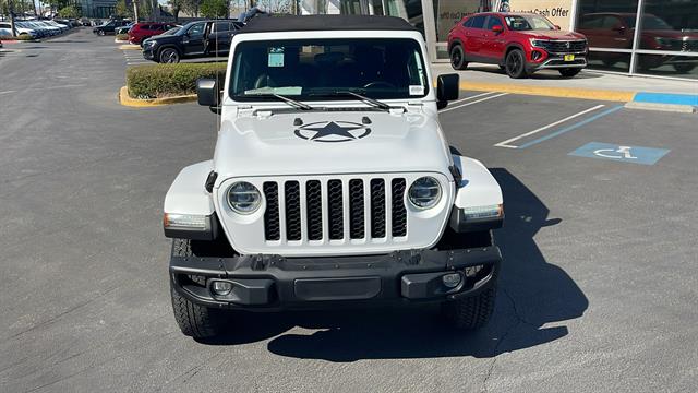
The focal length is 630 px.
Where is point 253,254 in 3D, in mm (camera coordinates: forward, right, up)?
(3592, -544, -332)

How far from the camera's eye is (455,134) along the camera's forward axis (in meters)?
10.7

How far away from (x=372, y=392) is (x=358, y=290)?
64cm

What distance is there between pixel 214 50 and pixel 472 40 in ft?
36.4

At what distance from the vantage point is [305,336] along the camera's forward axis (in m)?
4.20

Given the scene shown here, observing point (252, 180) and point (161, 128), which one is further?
point (161, 128)

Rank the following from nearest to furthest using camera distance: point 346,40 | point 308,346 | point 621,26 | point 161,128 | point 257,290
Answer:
point 257,290 < point 308,346 < point 346,40 < point 161,128 < point 621,26

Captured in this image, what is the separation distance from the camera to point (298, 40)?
4.86 metres

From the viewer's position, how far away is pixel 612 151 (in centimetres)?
925

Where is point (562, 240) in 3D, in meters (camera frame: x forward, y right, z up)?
(5.77, 1.95, -0.40)

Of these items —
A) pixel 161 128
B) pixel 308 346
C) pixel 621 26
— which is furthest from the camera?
pixel 621 26

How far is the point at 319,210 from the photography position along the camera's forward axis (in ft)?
11.7

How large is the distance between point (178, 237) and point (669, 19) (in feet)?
55.6

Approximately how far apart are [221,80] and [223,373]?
2.44 meters

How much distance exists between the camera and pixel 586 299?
462cm

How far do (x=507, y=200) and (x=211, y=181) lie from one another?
4145mm

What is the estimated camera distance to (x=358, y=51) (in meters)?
4.83

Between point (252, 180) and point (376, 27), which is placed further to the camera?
point (376, 27)

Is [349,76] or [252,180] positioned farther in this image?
[349,76]

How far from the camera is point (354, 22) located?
5.15 m

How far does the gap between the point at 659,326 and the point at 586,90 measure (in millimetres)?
11682

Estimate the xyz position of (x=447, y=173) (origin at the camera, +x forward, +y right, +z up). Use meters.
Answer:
(3.62, 0.57, 0.13)

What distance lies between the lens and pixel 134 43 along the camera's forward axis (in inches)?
1540
